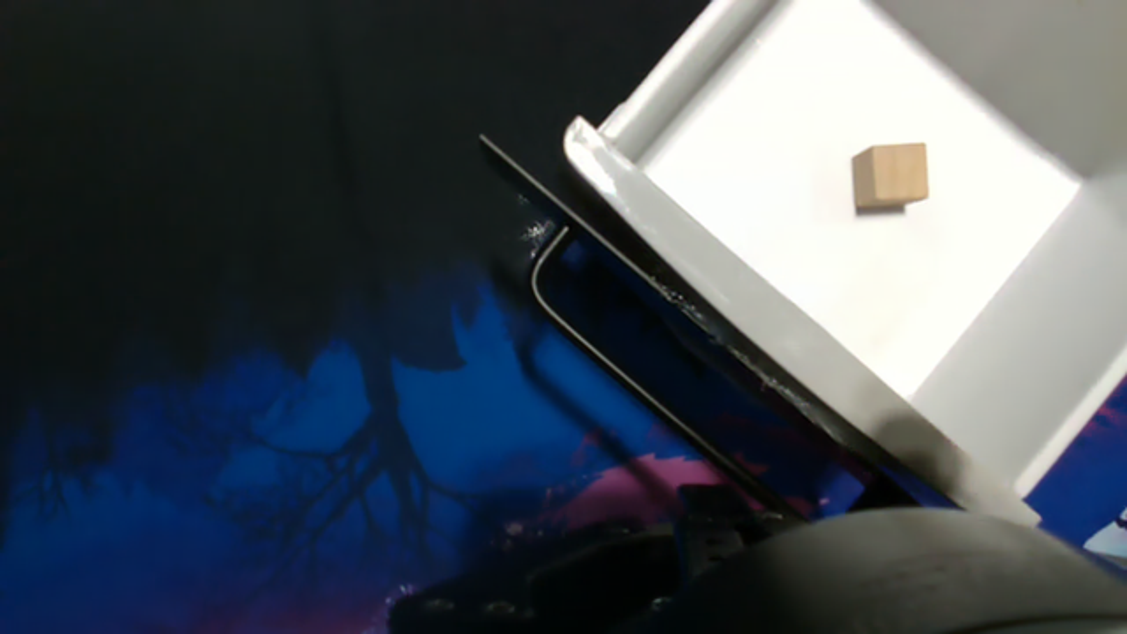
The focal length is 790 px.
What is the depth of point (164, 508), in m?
0.378
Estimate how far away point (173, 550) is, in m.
0.377
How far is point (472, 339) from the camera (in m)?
0.392
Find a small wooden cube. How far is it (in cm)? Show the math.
Location: (890, 166)
Edge pixels: (888, 145), (892, 206)
Span in the image = √((892 - 888)² + (206 - 145)²) = 61 px
Actual span ≈ 2.2 cm
Depth = focal length × actual span / span in the image = 790 × 2.2 / 61 = 28.5 cm
